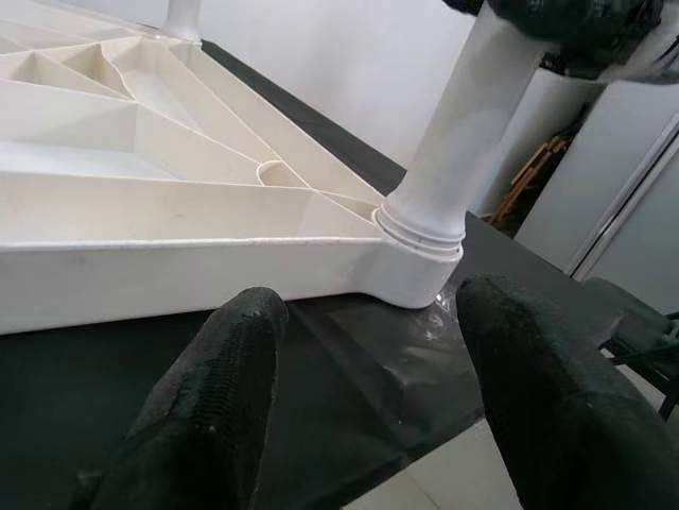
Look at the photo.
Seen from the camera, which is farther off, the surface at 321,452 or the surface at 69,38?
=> the surface at 69,38
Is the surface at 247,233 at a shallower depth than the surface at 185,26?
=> yes
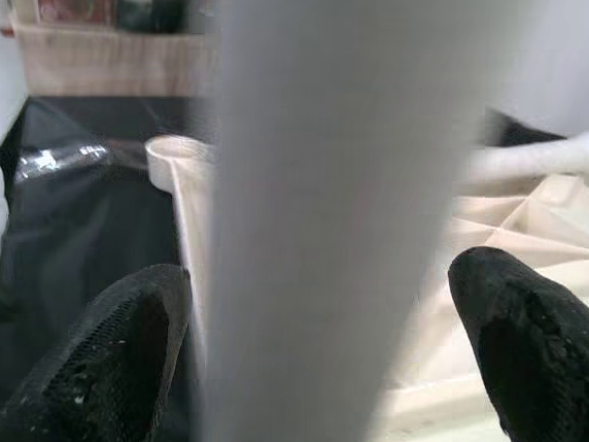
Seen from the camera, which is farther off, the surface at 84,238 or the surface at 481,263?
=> the surface at 84,238
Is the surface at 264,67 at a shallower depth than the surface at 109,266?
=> yes
